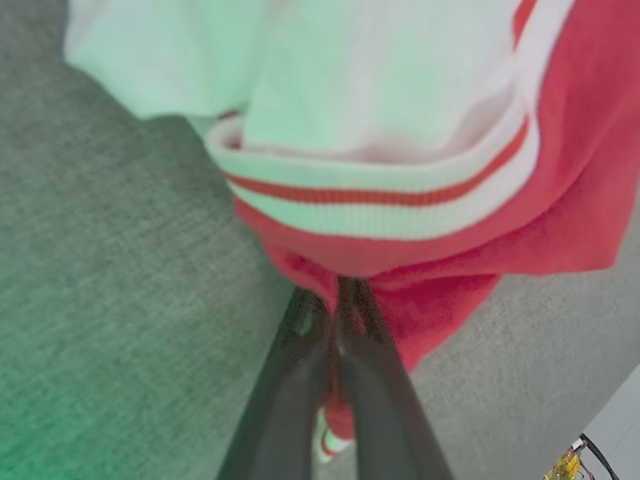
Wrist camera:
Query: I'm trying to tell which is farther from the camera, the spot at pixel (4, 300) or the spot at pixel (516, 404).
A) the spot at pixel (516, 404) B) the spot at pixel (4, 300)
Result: A) the spot at pixel (516, 404)
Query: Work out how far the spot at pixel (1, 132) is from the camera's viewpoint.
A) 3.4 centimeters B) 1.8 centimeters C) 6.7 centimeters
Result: C) 6.7 centimeters
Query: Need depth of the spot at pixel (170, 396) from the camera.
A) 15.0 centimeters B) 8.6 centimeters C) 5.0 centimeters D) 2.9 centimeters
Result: B) 8.6 centimeters
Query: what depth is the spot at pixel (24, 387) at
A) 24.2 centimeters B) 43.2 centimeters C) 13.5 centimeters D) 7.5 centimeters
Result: D) 7.5 centimeters
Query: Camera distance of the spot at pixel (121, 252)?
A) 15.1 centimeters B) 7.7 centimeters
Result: B) 7.7 centimeters
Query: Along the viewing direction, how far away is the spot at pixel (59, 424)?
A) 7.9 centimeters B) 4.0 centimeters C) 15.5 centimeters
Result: A) 7.9 centimeters
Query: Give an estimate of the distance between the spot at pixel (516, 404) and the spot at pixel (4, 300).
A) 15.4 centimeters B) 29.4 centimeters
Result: A) 15.4 centimeters
